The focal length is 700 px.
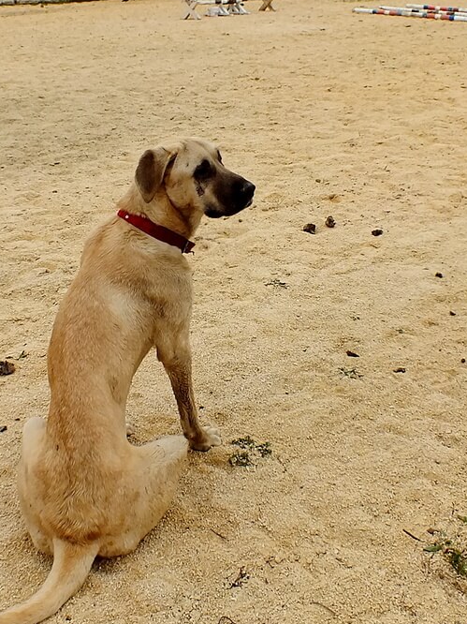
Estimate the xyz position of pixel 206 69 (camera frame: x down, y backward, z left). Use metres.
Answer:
(-4.39, -12.26, 0.49)

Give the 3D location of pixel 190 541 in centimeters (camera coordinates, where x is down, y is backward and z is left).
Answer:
(94, -303, 18)

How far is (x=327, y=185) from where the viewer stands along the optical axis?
678 cm

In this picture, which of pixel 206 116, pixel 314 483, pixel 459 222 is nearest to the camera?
pixel 314 483

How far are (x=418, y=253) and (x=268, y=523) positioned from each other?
118 inches

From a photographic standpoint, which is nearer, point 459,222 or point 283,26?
point 459,222

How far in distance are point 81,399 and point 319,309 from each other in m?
2.34

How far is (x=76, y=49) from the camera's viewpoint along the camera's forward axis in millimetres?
14854

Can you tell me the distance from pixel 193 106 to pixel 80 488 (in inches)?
309

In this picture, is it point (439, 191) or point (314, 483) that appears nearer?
point (314, 483)

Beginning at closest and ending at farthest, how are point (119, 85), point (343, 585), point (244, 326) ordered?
point (343, 585) < point (244, 326) < point (119, 85)

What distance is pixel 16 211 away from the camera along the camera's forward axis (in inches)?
250

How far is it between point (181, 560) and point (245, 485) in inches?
21.3

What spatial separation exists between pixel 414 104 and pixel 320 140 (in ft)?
6.76

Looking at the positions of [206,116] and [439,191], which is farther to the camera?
[206,116]

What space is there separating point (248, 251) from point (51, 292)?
5.24 feet

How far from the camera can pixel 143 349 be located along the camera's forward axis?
10.4ft

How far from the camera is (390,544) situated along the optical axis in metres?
2.97

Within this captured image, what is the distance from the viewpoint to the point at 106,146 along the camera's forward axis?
810cm

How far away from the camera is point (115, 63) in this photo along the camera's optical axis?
43.0 ft

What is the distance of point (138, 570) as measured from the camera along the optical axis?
2.87 meters

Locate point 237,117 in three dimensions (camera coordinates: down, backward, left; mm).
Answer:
(-2604, -9146, -54)

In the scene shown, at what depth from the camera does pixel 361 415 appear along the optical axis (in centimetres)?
376
